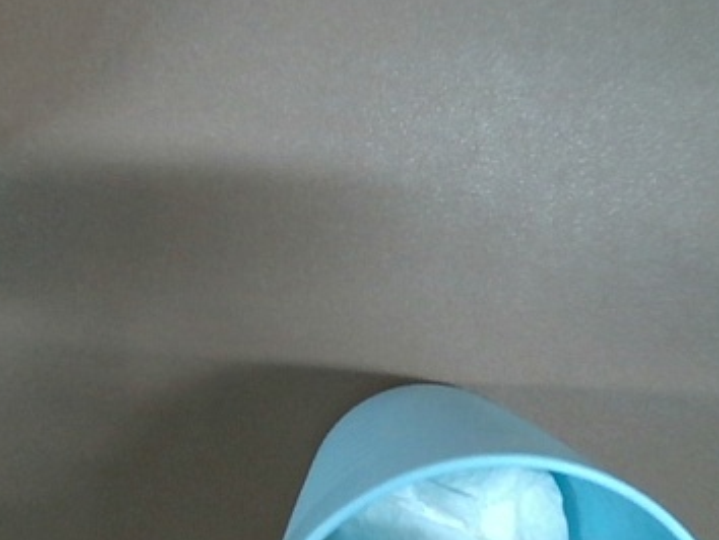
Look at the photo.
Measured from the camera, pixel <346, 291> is 0.189 meters away.
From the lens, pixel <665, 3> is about 0.185 meters away.
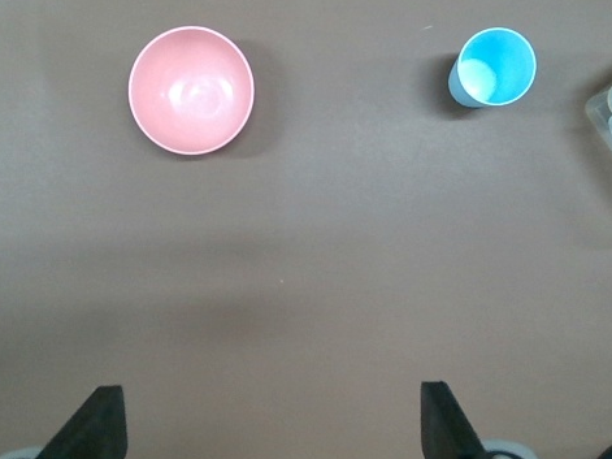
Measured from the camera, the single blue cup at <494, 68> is 0.548 meters away.
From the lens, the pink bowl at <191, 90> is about 0.564 meters away.
